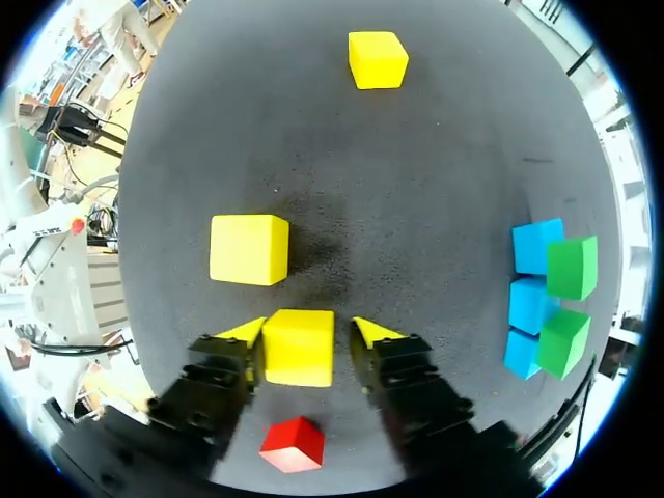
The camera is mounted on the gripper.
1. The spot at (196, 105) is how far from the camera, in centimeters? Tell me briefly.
The spot at (196, 105) has a depth from the camera of 13.0 cm.
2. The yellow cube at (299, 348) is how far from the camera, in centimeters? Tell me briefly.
The yellow cube at (299, 348) has a depth from the camera of 8.1 cm.
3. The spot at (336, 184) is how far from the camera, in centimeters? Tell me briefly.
The spot at (336, 184) has a depth from the camera of 11.4 cm.
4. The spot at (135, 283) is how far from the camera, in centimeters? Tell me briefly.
The spot at (135, 283) has a depth from the camera of 13.1 cm.
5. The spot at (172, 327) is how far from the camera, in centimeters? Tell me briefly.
The spot at (172, 327) has a depth from the camera of 12.5 cm.
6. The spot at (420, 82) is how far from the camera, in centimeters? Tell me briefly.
The spot at (420, 82) has a depth from the camera of 11.0 cm.
